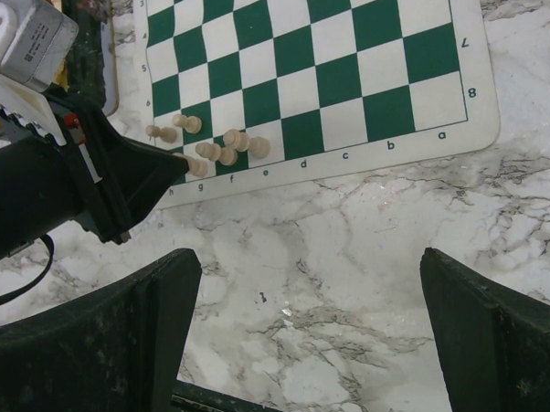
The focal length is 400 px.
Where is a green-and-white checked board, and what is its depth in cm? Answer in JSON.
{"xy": [343, 69], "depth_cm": 31.9}
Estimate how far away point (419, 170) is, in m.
0.291
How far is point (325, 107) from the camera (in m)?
0.324
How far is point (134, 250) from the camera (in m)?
0.411
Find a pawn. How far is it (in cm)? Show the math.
Location: (164, 133)
Endpoints: (146, 127), (176, 137)
Size in the image = √((176 - 146)² + (137 - 127)²) = 32 px
Real size ≈ 2.9 cm
Distance from the camera = focal length · real size / size in the image = 400 · 2.9 / 32 = 36.2 cm
